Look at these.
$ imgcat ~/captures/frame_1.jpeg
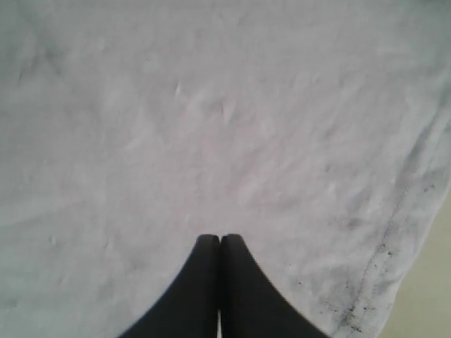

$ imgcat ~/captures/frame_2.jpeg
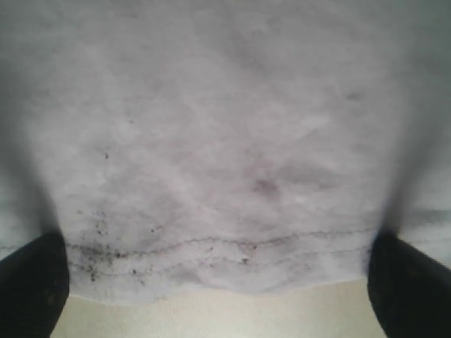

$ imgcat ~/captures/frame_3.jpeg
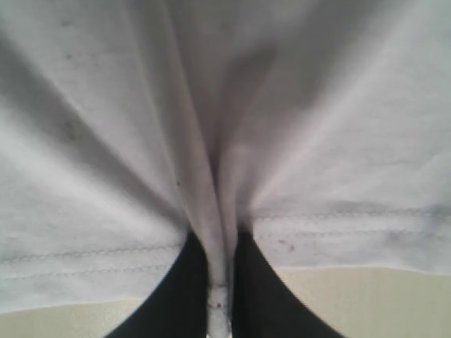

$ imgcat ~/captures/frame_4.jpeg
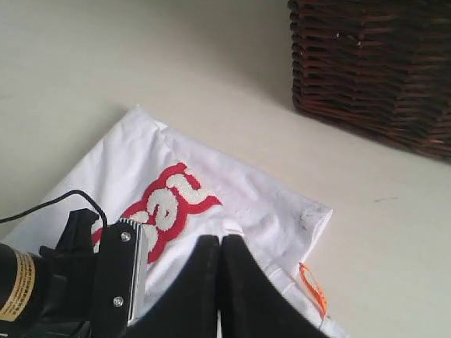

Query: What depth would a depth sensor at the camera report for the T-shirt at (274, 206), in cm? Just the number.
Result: 42.8
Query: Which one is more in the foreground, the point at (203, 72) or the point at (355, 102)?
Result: point at (355, 102)
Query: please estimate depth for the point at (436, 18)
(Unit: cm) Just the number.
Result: 25.9
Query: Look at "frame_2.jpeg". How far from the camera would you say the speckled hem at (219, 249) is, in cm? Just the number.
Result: 12.3
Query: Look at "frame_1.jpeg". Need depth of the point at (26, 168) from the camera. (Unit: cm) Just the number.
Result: 22.6
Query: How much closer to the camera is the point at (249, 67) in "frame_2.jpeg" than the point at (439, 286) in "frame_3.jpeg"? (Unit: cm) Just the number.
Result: 3.9
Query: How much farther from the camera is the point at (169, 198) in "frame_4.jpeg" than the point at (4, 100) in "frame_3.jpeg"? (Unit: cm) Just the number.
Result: 34.8
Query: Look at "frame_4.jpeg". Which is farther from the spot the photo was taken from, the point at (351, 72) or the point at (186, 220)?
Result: point at (186, 220)
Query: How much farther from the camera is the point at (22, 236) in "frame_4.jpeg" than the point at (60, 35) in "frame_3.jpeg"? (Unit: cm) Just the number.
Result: 36.4
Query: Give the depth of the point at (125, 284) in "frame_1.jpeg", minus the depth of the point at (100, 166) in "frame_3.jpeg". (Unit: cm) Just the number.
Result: 12.6
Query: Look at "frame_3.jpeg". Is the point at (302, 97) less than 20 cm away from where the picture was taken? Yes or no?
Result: Yes.
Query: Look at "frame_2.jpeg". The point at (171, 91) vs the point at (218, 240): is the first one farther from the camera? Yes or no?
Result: No.
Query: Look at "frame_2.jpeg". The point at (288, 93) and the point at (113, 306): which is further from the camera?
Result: point at (113, 306)
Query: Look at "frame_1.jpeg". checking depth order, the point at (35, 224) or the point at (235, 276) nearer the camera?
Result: point at (235, 276)
